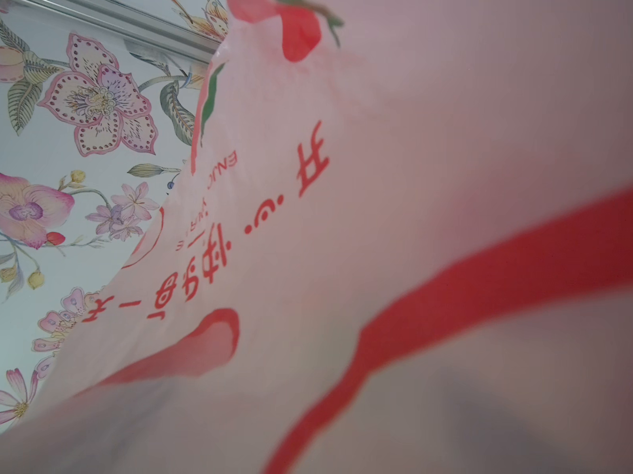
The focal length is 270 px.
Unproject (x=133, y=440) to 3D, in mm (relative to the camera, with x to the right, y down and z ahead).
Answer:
(-56, 58, 80)

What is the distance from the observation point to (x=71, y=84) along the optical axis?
36.9cm

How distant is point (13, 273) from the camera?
36.5 cm

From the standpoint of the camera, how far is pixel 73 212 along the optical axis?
0.389m

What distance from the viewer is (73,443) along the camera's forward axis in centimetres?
8.5

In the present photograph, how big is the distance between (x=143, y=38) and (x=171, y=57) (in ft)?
0.144

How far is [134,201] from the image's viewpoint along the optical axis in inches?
16.68

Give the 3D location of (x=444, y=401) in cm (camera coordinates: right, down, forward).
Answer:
(2.6, 3.1, 5.7)

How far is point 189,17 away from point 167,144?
0.184 m

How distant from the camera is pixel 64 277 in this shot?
393 mm

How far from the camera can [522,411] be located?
0.172 feet

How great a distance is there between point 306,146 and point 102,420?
0.102 m

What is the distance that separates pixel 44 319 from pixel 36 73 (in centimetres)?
34.0

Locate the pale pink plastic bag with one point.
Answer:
(385, 164)

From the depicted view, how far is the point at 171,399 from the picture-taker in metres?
0.086
